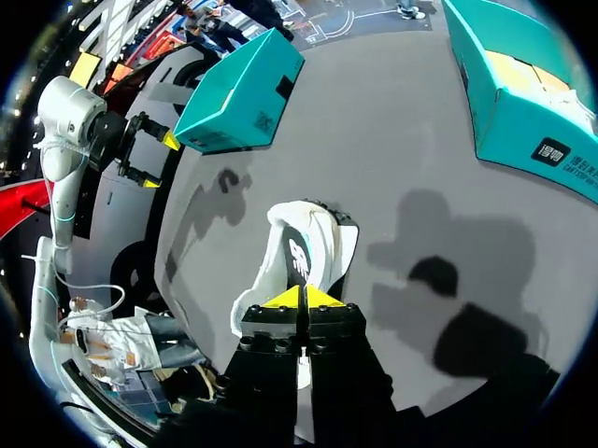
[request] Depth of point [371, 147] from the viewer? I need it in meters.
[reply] 0.287
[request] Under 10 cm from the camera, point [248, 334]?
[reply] yes
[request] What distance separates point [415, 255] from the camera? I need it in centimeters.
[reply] 22.3
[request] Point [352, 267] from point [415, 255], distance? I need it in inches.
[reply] 3.5
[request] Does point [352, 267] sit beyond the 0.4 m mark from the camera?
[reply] no
